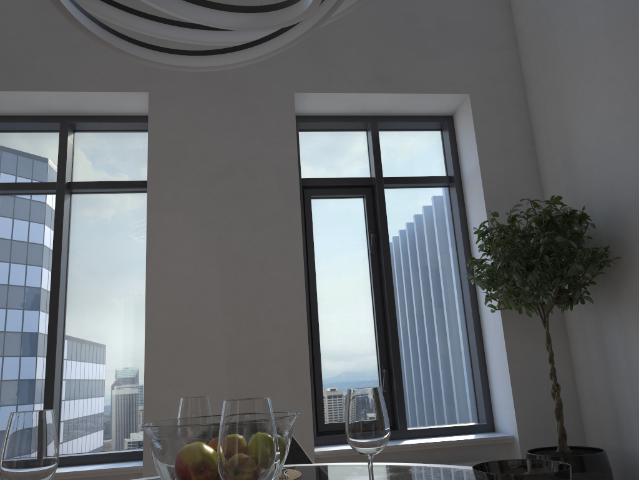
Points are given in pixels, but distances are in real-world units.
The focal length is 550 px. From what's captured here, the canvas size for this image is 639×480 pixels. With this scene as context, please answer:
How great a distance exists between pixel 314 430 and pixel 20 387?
1955 mm

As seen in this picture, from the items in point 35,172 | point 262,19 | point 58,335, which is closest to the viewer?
point 262,19

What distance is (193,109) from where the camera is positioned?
3.80 m

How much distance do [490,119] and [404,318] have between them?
5.21ft

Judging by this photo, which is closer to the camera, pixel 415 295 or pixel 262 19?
pixel 262 19

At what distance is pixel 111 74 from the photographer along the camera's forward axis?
3789 millimetres

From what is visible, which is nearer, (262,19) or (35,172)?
(262,19)

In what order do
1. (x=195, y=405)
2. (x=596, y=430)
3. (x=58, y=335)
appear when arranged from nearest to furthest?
(x=195, y=405) < (x=596, y=430) < (x=58, y=335)

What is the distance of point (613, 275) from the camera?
127 inches

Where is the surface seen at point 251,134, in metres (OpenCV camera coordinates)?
(-0.47, -0.73, 3.80)

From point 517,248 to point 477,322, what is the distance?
1006 millimetres

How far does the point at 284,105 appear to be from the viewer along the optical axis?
3.89 m

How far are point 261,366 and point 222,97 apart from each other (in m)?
1.85

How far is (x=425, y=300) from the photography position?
4135 millimetres

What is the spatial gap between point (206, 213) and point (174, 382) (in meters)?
1.08

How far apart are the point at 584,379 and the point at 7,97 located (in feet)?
13.9

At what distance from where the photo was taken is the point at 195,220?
3599 mm

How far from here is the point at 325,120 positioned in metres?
4.27

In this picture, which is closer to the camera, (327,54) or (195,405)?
(195,405)

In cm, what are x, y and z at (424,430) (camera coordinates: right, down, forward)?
(72, 130, 377)

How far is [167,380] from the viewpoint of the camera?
3332 millimetres

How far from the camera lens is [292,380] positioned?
11.2 feet

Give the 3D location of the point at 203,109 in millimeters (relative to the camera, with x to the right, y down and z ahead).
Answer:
(-800, -895, 3805)
